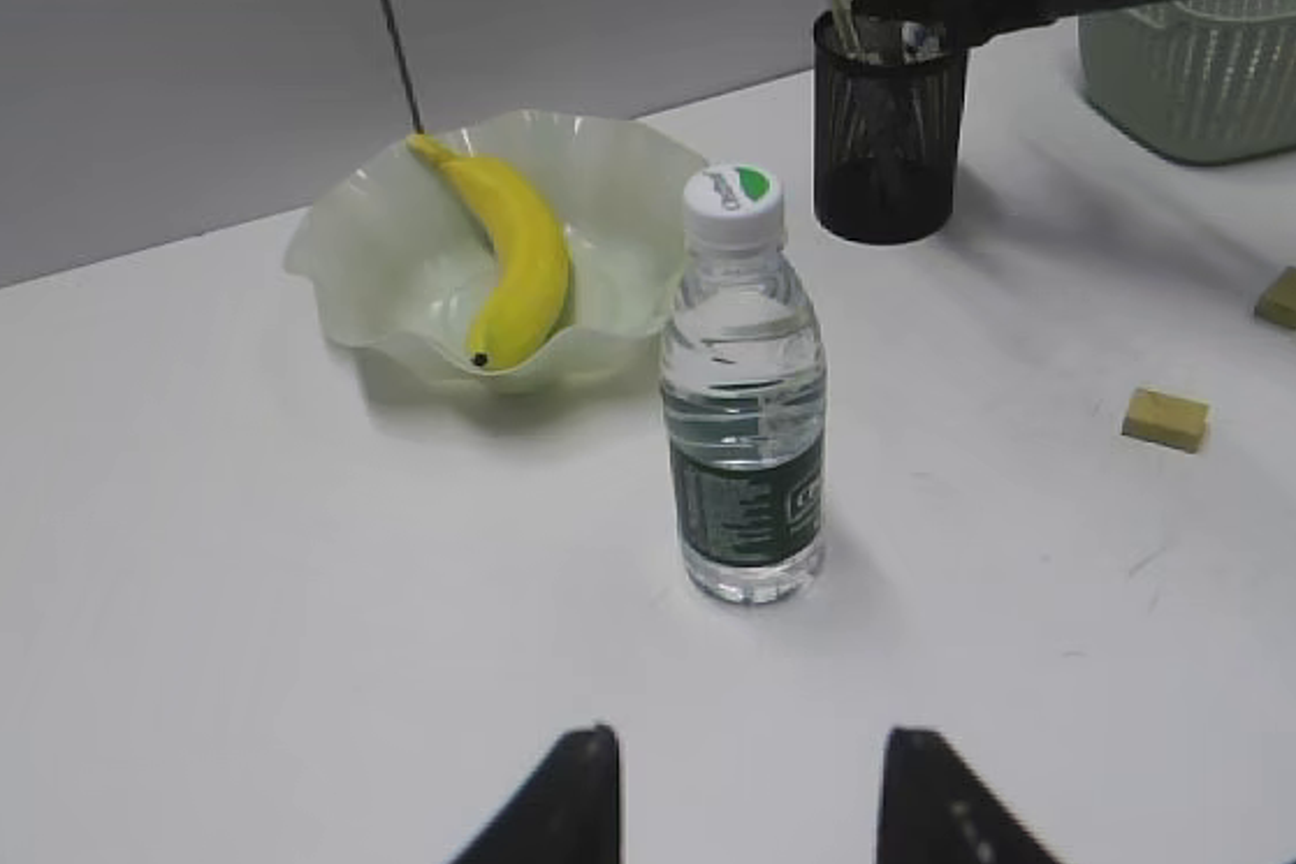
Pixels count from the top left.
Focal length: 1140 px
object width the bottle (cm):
5.5
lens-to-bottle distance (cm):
36.8
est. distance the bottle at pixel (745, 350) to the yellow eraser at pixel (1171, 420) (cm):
22.7
